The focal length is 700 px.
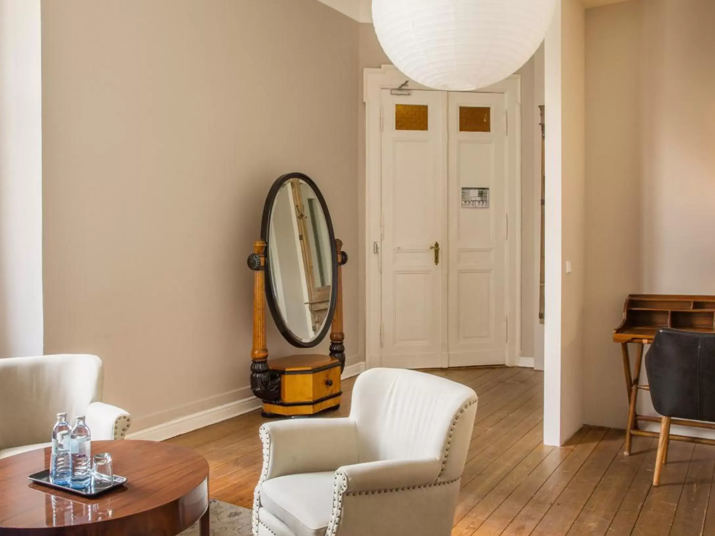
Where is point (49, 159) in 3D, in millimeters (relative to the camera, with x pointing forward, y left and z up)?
(3332, 1476, 522)

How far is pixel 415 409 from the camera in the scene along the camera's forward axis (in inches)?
91.8

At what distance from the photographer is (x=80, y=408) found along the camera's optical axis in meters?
2.73

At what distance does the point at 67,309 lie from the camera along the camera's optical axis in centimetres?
343

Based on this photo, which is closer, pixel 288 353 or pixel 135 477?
pixel 135 477

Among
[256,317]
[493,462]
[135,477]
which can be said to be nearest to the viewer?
[135,477]

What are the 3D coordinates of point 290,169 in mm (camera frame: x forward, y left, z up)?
(4973, 475, 692)

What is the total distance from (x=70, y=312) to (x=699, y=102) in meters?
3.62

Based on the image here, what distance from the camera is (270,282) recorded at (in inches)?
178

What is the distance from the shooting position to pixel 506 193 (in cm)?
621

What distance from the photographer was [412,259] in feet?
19.8

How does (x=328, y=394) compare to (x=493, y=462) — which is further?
(x=328, y=394)

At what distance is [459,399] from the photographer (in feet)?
7.13

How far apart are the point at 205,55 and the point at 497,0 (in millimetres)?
2664

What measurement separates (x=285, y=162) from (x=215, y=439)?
1972mm

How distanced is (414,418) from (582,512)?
1157 mm

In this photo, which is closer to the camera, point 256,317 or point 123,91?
point 123,91

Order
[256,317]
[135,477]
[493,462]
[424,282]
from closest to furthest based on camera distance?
[135,477] → [493,462] → [256,317] → [424,282]

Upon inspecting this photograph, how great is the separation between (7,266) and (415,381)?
221 centimetres

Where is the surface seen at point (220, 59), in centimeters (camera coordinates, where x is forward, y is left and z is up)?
(433, 85, 129)

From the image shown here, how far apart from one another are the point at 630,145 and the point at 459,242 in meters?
2.08

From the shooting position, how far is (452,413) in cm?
213

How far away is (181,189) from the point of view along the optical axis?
407 centimetres
